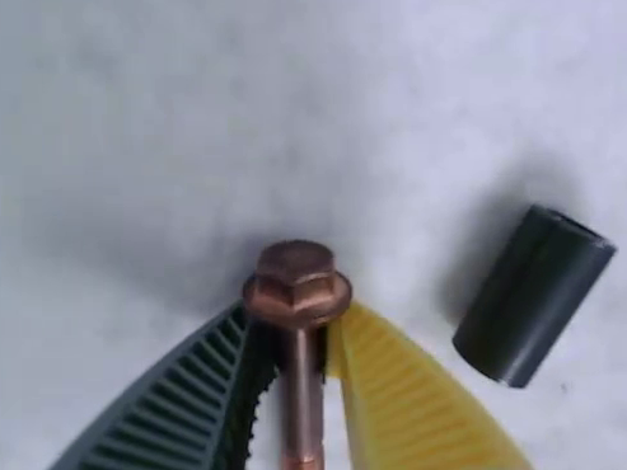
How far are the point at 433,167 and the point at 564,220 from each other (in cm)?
2.8

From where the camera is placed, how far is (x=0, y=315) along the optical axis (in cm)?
11.7

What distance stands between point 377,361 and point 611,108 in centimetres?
6.9

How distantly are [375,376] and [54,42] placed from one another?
8.1cm

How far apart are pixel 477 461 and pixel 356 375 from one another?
26mm

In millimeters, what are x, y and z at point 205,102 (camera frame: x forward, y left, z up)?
(107, 20, 25)

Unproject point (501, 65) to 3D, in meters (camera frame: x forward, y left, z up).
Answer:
(0.109, -0.036, 0.033)

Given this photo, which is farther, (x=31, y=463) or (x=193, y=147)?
(x=31, y=463)

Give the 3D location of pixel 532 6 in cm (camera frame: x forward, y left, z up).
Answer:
(10.6, -4.1, 4.3)

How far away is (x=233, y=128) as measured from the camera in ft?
0.357

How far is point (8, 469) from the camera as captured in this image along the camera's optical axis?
5.11 inches

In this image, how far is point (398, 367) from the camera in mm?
104

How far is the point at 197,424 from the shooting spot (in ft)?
0.294

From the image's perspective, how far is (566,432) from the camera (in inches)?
5.65

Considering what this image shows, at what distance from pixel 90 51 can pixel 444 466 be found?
9.0cm

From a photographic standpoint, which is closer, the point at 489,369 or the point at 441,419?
the point at 441,419

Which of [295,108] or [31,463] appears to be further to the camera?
[31,463]

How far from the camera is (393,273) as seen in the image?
123 mm

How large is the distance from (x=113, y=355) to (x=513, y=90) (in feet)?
0.321

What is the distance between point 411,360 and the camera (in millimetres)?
106

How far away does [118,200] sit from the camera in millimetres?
111
